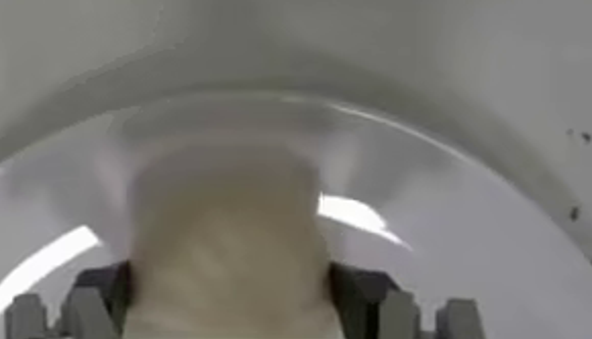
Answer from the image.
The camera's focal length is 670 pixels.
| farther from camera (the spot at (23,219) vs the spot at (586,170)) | The spot at (586,170) |
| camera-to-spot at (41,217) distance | 8.6 inches |
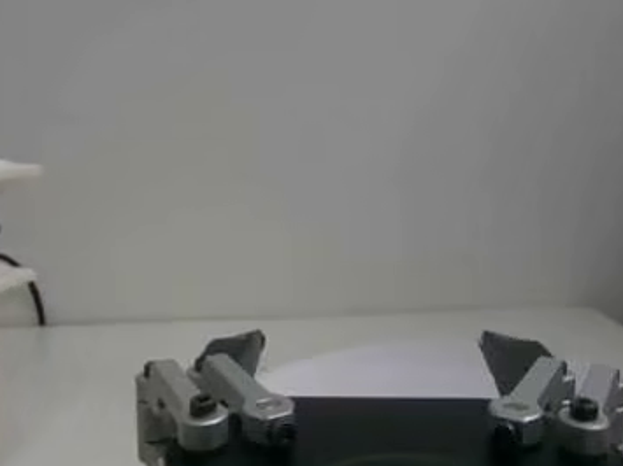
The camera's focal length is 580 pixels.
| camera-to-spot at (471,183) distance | 25.4 inches |
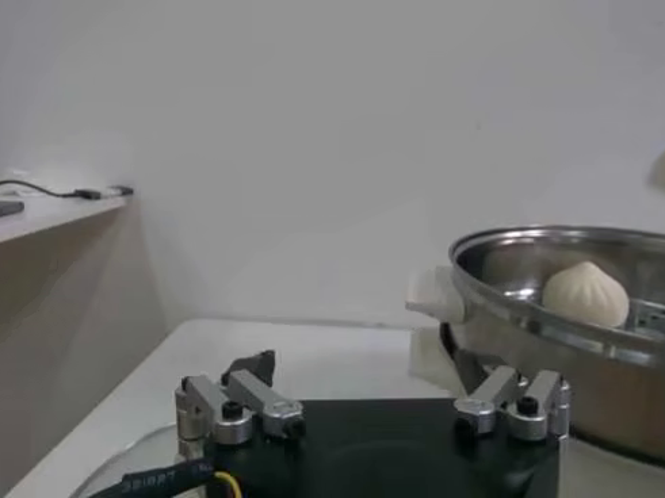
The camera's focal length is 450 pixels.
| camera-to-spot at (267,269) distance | 29.1 inches |
